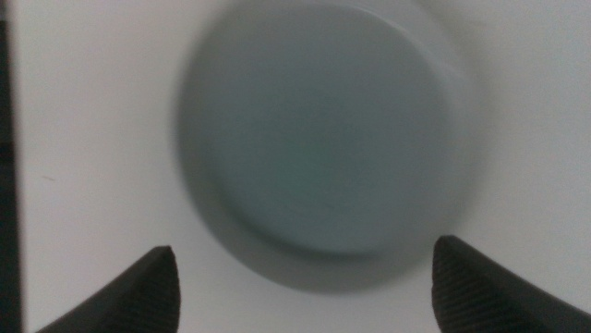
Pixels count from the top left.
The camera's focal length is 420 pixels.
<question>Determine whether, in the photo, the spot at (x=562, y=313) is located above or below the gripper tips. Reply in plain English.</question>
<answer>In the photo, the spot at (x=562, y=313) is below the gripper tips.</answer>
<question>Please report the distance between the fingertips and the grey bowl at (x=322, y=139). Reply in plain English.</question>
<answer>The gap from the gripper tips to the grey bowl at (x=322, y=139) is around 15.1 centimeters.</answer>
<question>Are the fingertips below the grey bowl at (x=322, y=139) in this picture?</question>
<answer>Yes.</answer>
